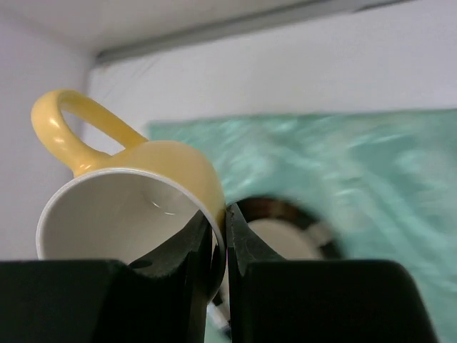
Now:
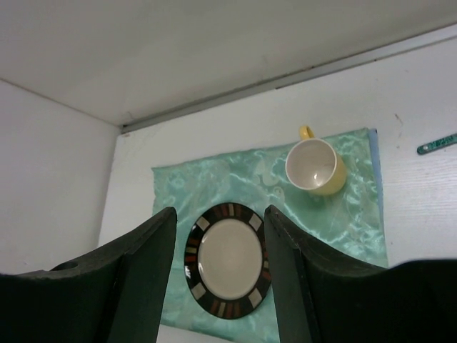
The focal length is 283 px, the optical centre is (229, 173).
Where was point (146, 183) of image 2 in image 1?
hidden
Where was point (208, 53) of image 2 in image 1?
out of view
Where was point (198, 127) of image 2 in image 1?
[218, 65]
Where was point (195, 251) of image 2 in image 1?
hidden
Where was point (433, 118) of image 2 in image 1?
out of view
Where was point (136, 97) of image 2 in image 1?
[116, 10]
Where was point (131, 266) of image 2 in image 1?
on the gripper
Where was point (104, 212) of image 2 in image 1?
hidden
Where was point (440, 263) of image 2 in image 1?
on the gripper
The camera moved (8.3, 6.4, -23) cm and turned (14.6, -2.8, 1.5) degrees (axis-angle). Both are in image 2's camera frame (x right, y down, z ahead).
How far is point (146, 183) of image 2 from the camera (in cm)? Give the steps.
Same point in image 1: hidden, so can't triangulate
Depth by eye: about 81.0 cm
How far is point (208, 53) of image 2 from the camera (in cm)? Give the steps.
Same point in image 1: out of view, so can't triangulate
Depth by eye: about 58.9 cm
